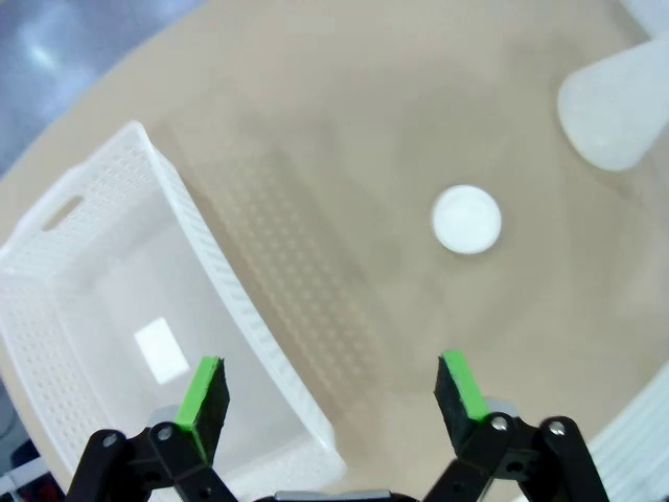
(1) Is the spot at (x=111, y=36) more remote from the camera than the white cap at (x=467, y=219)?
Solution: yes
